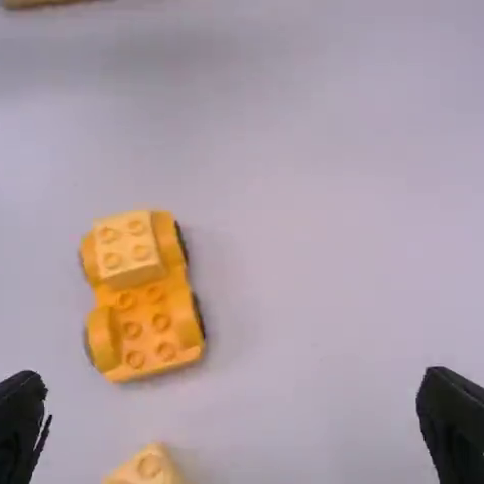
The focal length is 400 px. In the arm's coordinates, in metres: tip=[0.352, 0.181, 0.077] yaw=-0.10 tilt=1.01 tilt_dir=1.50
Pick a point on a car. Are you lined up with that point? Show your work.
Car: at (148, 323)
Spot straight below the gripper: (247, 442)
Error right in the image ≈ -0.050 m
Error up in the image ≈ 0.054 m
Image right, in the arm's axes = (cos(yaw), sin(yaw)) = (cos(-0.10), sin(-0.10)) = (0.995, -0.100)
Image up, in the arm's axes = (-sin(yaw), cos(yaw)) = (0.100, 0.995)
Move = error right × image right + error up × image up = -0.050 × (0.995, -0.100) + 0.054 × (0.100, 0.995) = (-0.044, 0.059) m
Target = tip + move = (0.352, 0.181) + (-0.044, 0.059) = (0.308, 0.240) m
Length of the move = √((-0.044)² + 0.059²) = 0.074 m
Lined up (within 0.02 m)? 0.074 ≥ 0.02, so no
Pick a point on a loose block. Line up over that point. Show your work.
Loose block: at (148, 466)
Spot straight below the gripper: (247, 442)
Error right in the image ≈ -0.045 m
Error up in the image ≈ -0.012 m
Image right, in the arm's axes = (cos(yaw), sin(yaw)) = (cos(-0.10), sin(-0.10)) = (0.995, -0.100)
Image up, in the arm's axes = (-sin(yaw), cos(yaw)) = (0.100, 0.995)
Move = error right × image right + error up × image up = -0.045 × (0.995, -0.100) + (-0.012) × (0.100, 0.995) = (-0.046, -0.007) m
Target = tip + move = (0.352, 0.181) + (-0.046, -0.007) = (0.306, 0.174) m
Length of the move = √((-0.046)² + (-0.007)²) = 0.047 m
Lined up to begin with (within 0.02 m)? 0.047 ≥ 0.02, so no
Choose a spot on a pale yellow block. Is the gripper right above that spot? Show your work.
Pale yellow block: at (130, 246)
Spot straight below the gripper: (247, 442)
Error right in the image ≈ -0.058 m
Error up in the image ≈ 0.090 m
Image right, in the arm's axes = (cos(yaw), sin(yaw)) = (cos(-0.10), sin(-0.10)) = (0.995, -0.100)
Image up, in the arm's axes = (-sin(yaw), cos(yaw)) = (0.100, 0.995)
Move = error right × image right + error up × image up = -0.058 × (0.995, -0.100) + 0.090 × (0.100, 0.995) = (-0.049, 0.095) m
Target = tip + move = (0.352, 0.181) + (-0.049, 0.095) = (0.303, 0.276) m
Length of the move = √((-0.049)² + 0.095²) = 0.107 m
Lined up (within 0.02 m)? 0.107 ≥ 0.02, so no
